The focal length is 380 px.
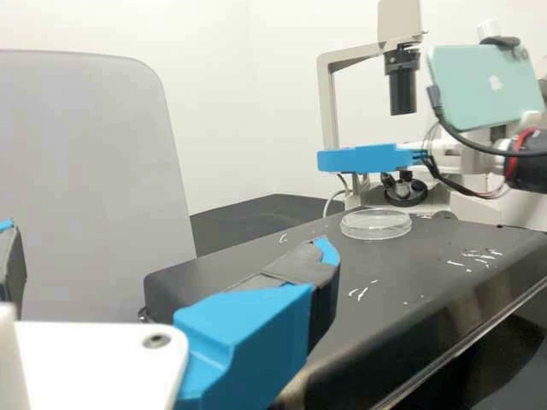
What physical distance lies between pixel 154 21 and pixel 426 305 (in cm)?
115.7

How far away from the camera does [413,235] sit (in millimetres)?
435

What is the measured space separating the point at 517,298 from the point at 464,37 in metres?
0.72

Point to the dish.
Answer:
[375, 225]

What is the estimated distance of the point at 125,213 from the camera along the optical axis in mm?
419

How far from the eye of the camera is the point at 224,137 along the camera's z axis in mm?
1312

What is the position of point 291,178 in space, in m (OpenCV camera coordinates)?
(0.072, -0.098, 1.345)

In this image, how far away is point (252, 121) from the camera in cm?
138.6

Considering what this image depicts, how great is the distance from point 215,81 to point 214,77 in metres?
0.01

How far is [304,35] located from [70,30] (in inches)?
25.78

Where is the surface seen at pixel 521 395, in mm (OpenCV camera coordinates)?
(205, 155, 318)

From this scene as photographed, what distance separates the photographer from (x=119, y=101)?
41.3 centimetres

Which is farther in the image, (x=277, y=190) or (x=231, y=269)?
(x=277, y=190)

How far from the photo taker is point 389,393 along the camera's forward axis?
256 mm

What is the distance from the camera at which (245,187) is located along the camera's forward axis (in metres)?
1.38

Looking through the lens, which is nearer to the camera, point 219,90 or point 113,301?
point 113,301

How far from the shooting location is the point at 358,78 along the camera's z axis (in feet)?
3.55

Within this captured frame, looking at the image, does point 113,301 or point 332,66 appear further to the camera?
point 332,66
